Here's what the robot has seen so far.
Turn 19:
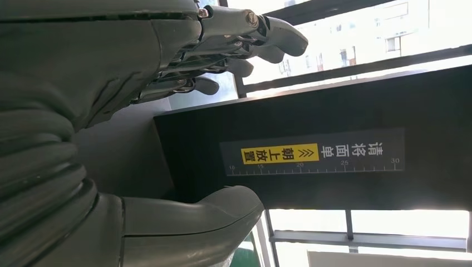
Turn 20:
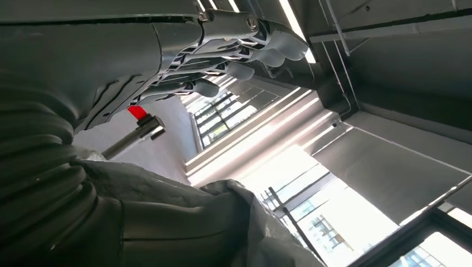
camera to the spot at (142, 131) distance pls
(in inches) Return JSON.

{"estimate_in": 36.5}

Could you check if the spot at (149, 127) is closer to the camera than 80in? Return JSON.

{"estimate": true}

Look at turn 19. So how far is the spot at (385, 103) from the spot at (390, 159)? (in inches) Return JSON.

{"estimate_in": 2.1}

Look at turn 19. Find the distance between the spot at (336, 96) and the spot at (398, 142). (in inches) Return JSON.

{"estimate_in": 2.6}

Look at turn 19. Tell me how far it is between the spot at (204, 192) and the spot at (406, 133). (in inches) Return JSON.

{"estimate_in": 8.6}

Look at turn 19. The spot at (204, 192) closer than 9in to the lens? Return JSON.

{"estimate": false}

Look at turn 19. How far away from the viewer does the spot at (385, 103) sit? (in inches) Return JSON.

{"estimate_in": 7.8}

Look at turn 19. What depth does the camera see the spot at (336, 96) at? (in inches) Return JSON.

{"estimate_in": 8.2}

